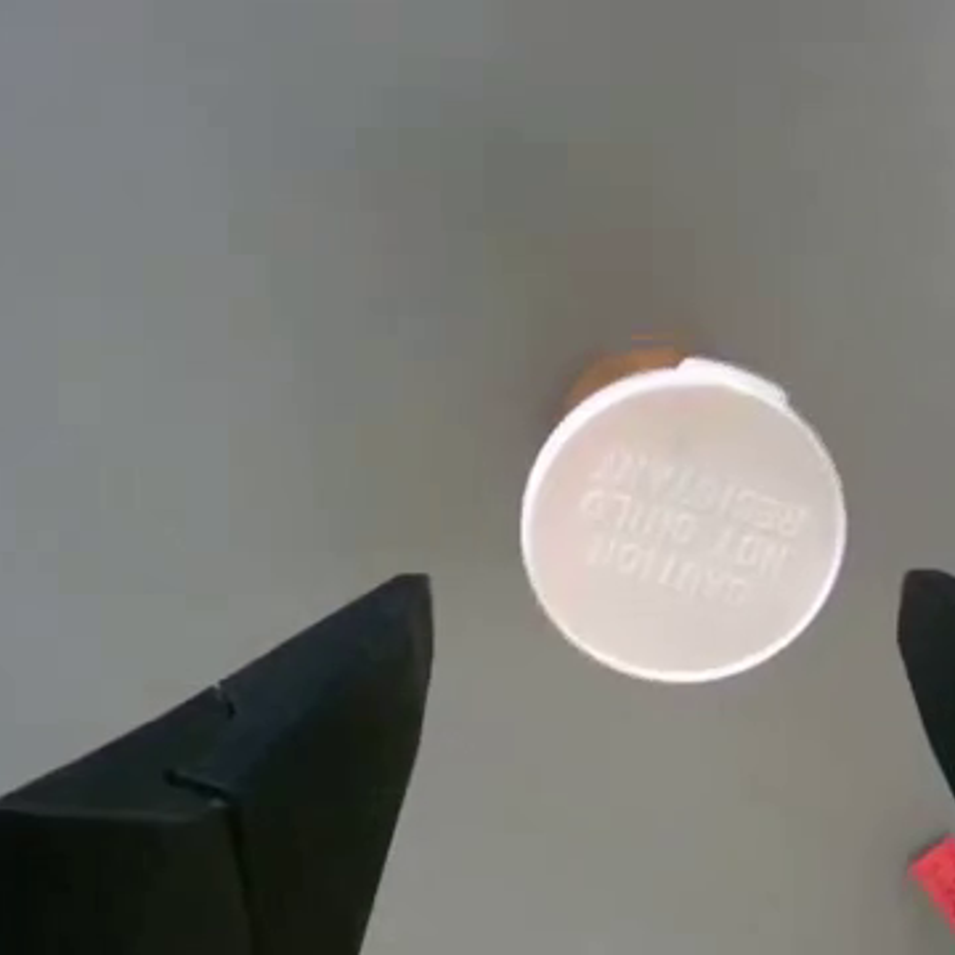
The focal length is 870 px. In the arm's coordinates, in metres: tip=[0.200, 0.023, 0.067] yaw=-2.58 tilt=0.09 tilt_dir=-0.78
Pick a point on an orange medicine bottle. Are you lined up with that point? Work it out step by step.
Orange medicine bottle: pixel (683, 531)
Going straight down, the gripper lands at: (685, 586)
Error right in the picture ≈ -0.001 m
Error up in the picture ≈ 0.008 m
Picture right, in the arm's axes = (cos(yaw), sin(yaw)) = (cos(-2.58), sin(-2.58)) = (-0.846, -0.533)
Picture up, in the arm's axes = (-sin(yaw), cos(yaw)) = (0.533, -0.846)
Move = error right × picture right + error up × picture up = -0.001 × (-0.846, -0.533) + 0.008 × (0.533, -0.846) = (0.005, -0.006) m
Goal = tip + move = (0.200, 0.023) + (0.005, -0.006) = (0.205, 0.017) m
Distance to move = √(0.005² + (-0.006)²) = 0.008 m
Lined up (within 0.02 m)? 0.008 < 0.02, so yes
